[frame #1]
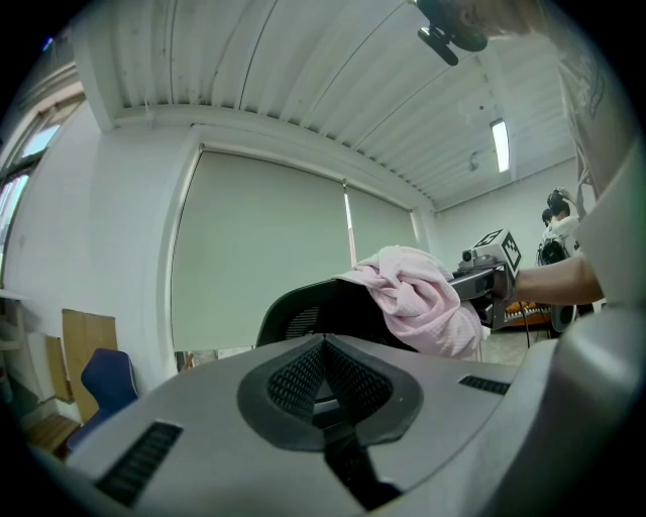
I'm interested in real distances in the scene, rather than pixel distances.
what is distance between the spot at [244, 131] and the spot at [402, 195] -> 2.57 m
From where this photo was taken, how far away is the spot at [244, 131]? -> 1.18 m
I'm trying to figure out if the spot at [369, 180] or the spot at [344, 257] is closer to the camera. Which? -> the spot at [344, 257]
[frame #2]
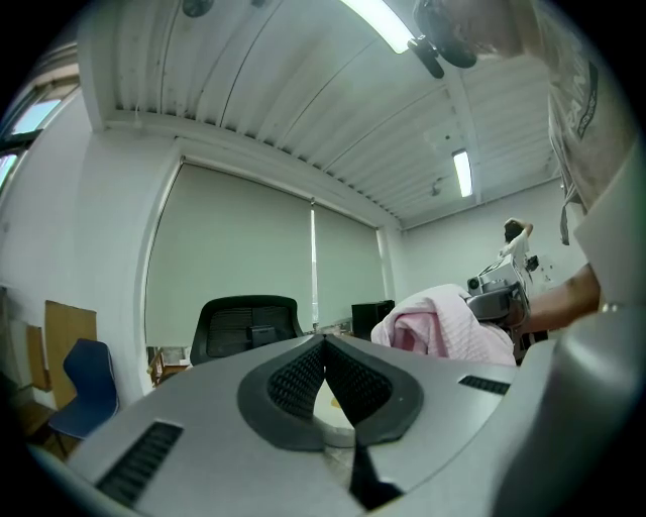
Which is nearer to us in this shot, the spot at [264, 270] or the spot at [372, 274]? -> the spot at [264, 270]
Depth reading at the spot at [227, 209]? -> 1.45 m
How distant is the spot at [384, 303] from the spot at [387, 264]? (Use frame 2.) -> 1.45 m
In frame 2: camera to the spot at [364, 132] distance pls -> 1.49 m
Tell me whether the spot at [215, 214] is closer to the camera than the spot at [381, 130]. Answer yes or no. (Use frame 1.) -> yes
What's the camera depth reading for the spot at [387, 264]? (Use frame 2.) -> 3.09 m
